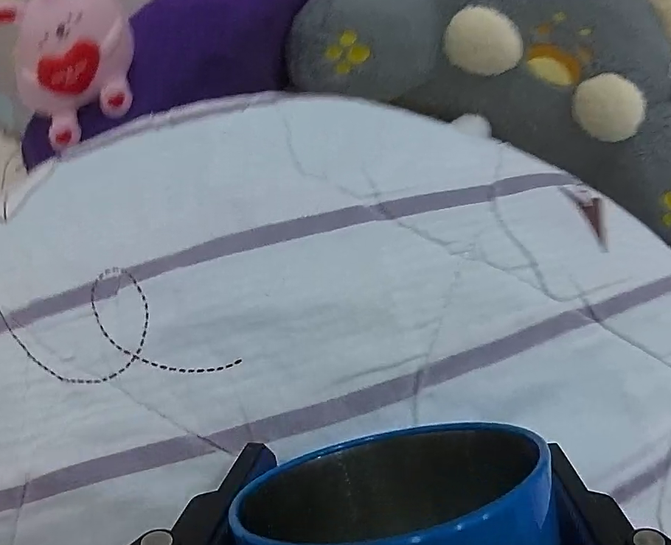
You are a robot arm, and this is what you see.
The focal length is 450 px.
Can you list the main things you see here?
Striped bedding, plush toys, a purple cushion-like item, a blue cup, black gripper jaws
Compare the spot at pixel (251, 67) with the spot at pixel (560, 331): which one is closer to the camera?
The spot at pixel (560, 331) is nearer the lens.
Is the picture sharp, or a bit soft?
The picture is a bit soft and grainy, though the main shapes are easy to make out.
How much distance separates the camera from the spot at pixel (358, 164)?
About 16.9 centimeters.
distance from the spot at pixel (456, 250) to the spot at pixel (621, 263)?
About 7.5 centimeters apart.
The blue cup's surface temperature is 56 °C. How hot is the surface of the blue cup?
56 °C
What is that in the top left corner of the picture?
It is a pink plush toy with a red heart on its front.
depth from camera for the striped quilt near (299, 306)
Somewhere near 14.6 centimeters.
